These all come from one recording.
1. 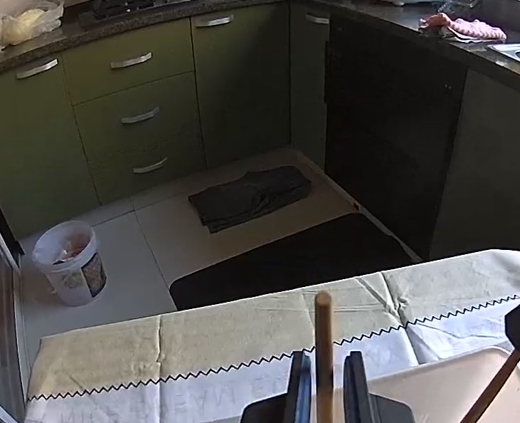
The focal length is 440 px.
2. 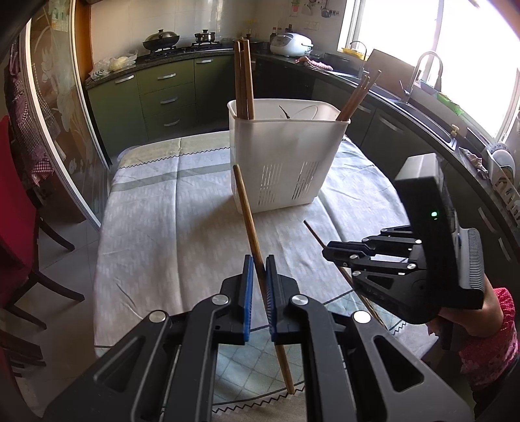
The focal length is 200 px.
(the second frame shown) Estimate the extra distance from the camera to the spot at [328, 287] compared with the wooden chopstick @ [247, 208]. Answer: 0.3ft.
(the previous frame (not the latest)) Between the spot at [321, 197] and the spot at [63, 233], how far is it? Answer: 3.3ft.
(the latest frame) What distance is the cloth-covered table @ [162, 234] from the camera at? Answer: 0.9ft.
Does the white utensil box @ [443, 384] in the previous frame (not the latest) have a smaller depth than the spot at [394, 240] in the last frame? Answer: Nope.
